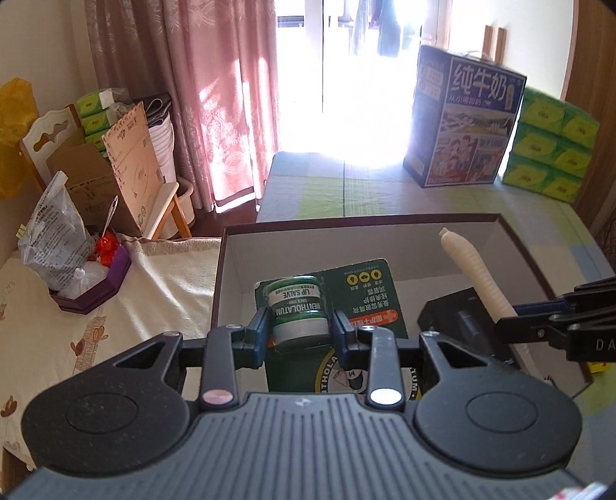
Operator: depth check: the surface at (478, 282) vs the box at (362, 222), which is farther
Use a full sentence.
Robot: From the camera's viewpoint, the farther of the surface at (478, 282) and the box at (362, 222) is the box at (362, 222).
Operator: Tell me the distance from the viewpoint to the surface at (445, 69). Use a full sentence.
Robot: The surface at (445, 69) sits 36.6 centimeters from the camera.
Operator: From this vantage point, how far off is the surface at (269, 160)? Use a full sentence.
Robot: Seen from the camera, the surface at (269, 160) lies at a depth of 151.1 centimeters.
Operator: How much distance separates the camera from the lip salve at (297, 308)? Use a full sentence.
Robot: The camera sees the lip salve at (297, 308) at a depth of 13.3 centimeters.
